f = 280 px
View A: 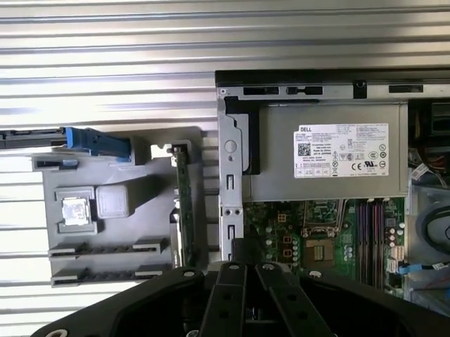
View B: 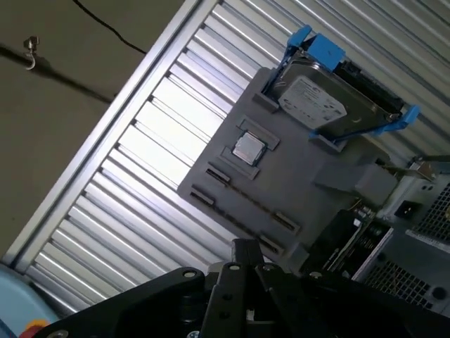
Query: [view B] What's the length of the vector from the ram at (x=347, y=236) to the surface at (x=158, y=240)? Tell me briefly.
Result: approx 9.4 inches
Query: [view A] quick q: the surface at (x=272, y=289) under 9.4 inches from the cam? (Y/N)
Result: Y
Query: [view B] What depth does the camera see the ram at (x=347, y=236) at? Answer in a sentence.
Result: It's 11.9 inches away.
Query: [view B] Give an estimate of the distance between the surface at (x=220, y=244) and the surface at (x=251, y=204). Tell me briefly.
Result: About 2.8 inches.
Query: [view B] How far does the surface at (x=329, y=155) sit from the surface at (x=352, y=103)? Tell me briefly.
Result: Best guess: 5.6 inches.
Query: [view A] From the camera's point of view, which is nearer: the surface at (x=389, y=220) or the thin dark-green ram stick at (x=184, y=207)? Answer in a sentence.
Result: The nearer one is the thin dark-green ram stick at (x=184, y=207).
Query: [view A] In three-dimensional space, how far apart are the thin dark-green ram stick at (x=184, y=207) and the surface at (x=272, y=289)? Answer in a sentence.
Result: The distance is about 8.8 inches.
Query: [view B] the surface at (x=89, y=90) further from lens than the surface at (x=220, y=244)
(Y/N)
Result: Y
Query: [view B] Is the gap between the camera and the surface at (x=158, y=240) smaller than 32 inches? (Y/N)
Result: Y
